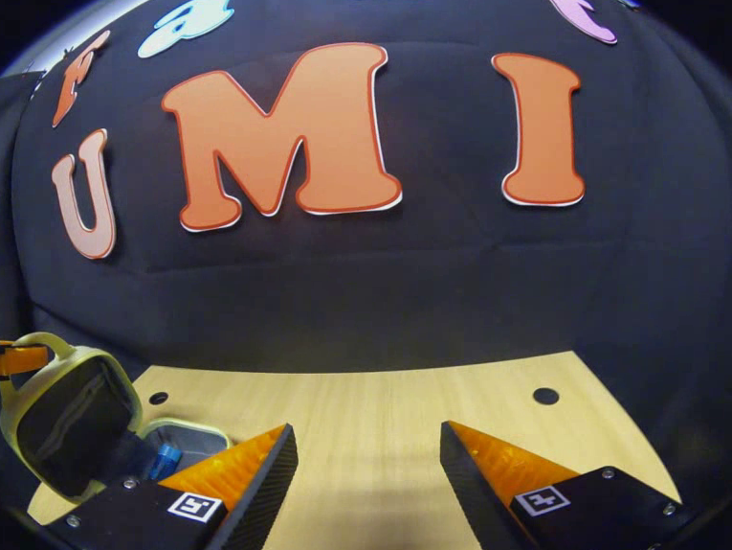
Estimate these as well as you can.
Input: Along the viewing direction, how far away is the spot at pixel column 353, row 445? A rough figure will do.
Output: Roughly 17 in from the viewpoint.
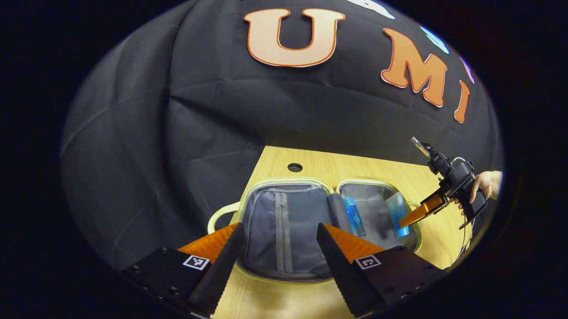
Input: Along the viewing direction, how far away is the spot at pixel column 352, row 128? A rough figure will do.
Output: Roughly 21 in from the viewpoint.
